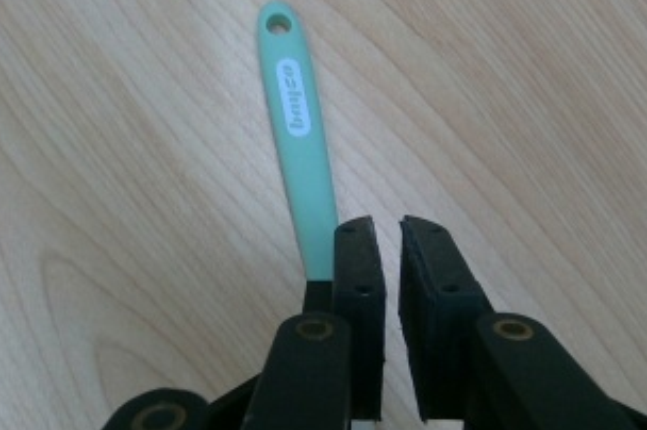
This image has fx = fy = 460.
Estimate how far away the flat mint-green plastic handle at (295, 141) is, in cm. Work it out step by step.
Physical span ≈ 1.5 cm
Endpoints: (275, 146), (325, 136)
Span in pixels = √((325 - 275)² + (146 - 136)²) = 51 px
Distance from the camera = focal length · physical span / span in pixels = 460 · 1.5 / 51 = 13.5 cm
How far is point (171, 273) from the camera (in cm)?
13.2
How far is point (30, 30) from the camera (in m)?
0.138
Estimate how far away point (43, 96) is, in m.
0.135
